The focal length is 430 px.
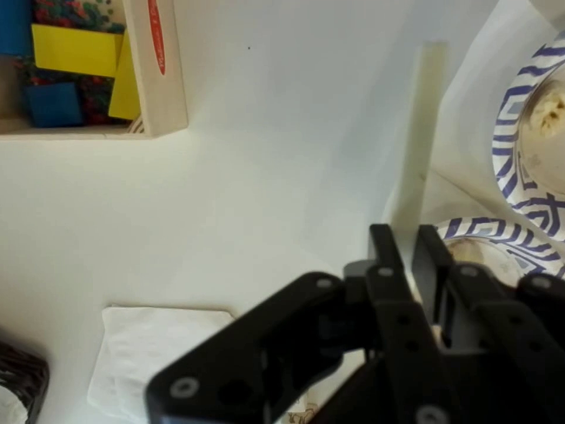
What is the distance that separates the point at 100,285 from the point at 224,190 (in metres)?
0.149

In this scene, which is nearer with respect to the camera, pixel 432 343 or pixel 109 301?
pixel 432 343

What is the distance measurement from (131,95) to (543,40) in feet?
0.960

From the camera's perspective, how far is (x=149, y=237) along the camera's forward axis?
37.6cm

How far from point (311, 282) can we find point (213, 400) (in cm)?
4.4

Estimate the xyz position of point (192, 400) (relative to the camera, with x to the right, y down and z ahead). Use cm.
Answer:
(-1.7, 3.5, 8.2)

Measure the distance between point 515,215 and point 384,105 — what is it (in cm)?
13.4

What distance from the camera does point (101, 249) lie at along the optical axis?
1.271ft

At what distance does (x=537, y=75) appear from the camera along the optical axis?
0.257m

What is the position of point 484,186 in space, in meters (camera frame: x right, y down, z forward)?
(0.154, -0.019, 0.318)

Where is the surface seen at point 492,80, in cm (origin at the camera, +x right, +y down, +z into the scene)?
(14.9, -9.4, 29.4)

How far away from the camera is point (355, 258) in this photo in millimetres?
353

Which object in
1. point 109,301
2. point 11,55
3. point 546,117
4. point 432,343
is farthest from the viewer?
point 109,301

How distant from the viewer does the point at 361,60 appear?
308mm

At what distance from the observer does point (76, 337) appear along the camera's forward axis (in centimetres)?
42.4

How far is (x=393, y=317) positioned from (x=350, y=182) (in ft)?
0.807

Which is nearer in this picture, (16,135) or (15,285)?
(16,135)

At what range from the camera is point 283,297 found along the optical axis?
0.374 feet

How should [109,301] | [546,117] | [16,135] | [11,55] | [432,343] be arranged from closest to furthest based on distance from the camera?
1. [432,343]
2. [546,117]
3. [16,135]
4. [11,55]
5. [109,301]

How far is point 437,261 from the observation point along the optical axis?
13.5 cm

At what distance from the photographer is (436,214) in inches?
13.00

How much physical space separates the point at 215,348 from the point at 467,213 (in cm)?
28.1

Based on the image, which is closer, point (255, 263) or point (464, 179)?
point (464, 179)
